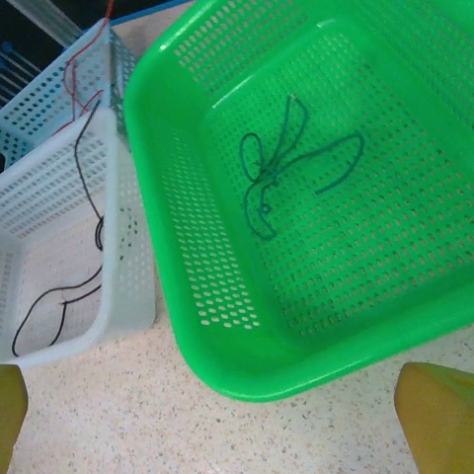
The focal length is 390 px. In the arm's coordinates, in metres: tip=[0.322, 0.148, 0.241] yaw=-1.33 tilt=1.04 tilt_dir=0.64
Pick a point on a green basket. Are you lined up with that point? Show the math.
Green basket: at (281, 380)
Spot straight below the gripper: (390, 412)
Error right in the picture ≈ -0.037 m
Error up in the picture ≈ 0.015 m
Picture right, in the arm's axes = (cos(yaw), sin(yaw)) = (cos(-1.33), sin(-1.33)) = (0.238, -0.971)
Picture up, in the arm's axes = (-sin(yaw), cos(yaw)) = (0.971, 0.238)
Move = error right × picture right + error up × picture up = -0.037 × (0.238, -0.971) + 0.015 × (0.971, 0.238) = (0.006, 0.039) m
Goal = tip + move = (0.322, 0.148) + (0.006, 0.039) = (0.328, 0.187) m
Distance to move = √(0.006² + 0.039²) = 0.039 m
Lined up (within 0.02 m)? 0.039 ≥ 0.02, so no
